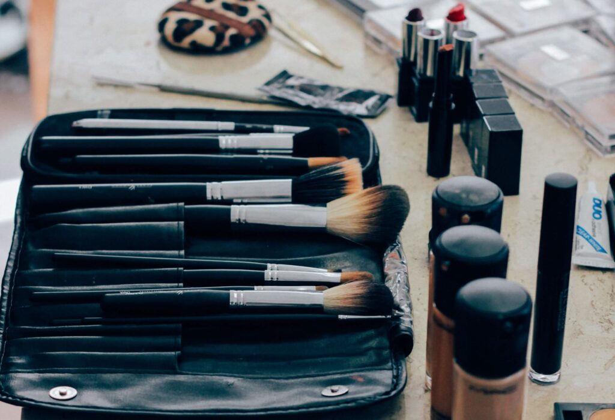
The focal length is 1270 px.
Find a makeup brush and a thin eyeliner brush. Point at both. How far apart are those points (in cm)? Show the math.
Makeup brush: pixel (204, 192), depth ~ 78.1 cm
Thin eyeliner brush: pixel (176, 262), depth ~ 72.7 cm
Gap across the image ~ 4.2 cm
Depth gap = 78.1 - 72.7 = 5.4 cm
Distance = sqrt(gap across the image**2 + depth gap**2) = sqrt(4.2**2 + 5.4**2) = 6.8 cm
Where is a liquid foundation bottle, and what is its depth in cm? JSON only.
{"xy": [458, 213], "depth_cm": 63.6}
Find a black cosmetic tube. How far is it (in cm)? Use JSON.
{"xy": [554, 276], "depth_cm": 63.7}
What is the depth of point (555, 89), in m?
0.920
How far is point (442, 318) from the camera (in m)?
0.608
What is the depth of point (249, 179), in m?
0.801
